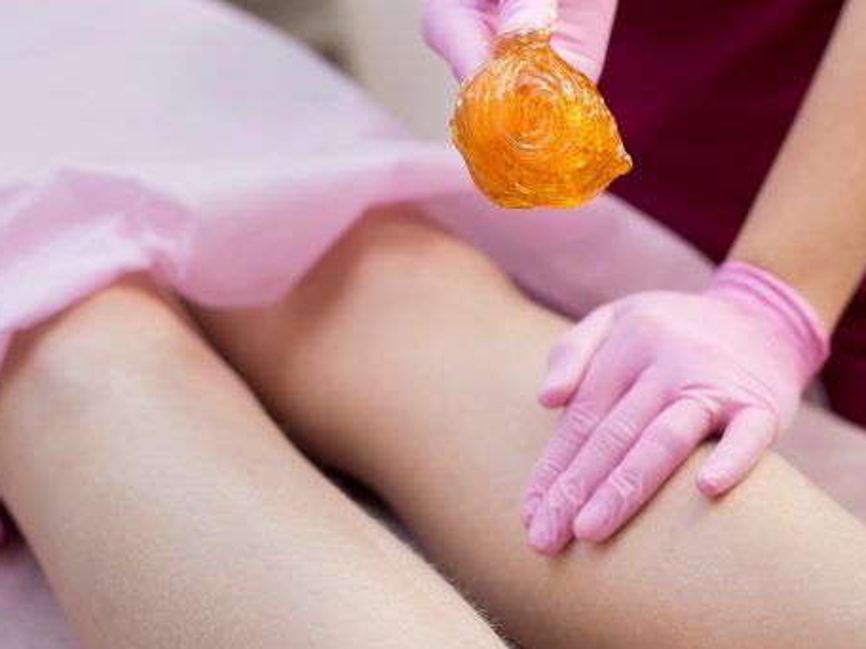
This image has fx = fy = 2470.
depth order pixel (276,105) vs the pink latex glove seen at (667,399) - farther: pixel (276,105)
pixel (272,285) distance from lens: 1.42 m
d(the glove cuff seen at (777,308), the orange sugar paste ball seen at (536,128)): 0.25 m
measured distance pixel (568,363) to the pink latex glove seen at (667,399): 0.06 m
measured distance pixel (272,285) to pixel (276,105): 0.23 m
